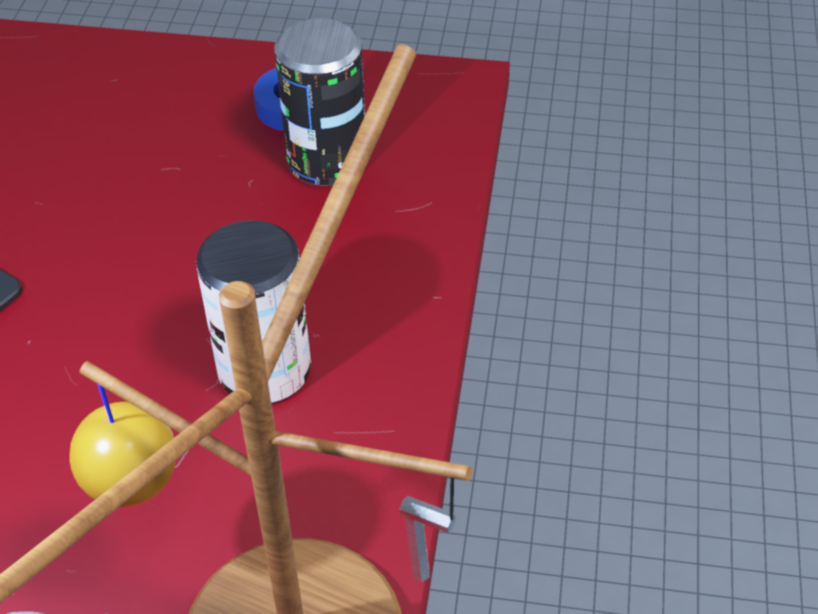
Estimate depth: the hex key at (x=416, y=531).
1. 8.9 cm 2. 61.1 cm 3. 32.1 cm 4. 16.9 cm
2
Estimate depth: the ball at (x=118, y=450).
1. 67.1 cm 2. 38.4 cm
1
Estimate depth: the surface at (x=267, y=317).
1. 37.7 cm 2. 182.2 cm 3. 82.9 cm
3
Estimate depth: the can at (x=319, y=96).
1. 97.0 cm 2. 333.6 cm 3. 618.5 cm 4. 179.9 cm
1
Estimate depth: the surface at (x=354, y=121).
1. 24.0 cm 2. 49.2 cm 3. 100.5 cm
3
Estimate depth: the surface at (x=693, y=240).
1. 118.0 cm 2. 72.9 cm 3. 191.2 cm
3
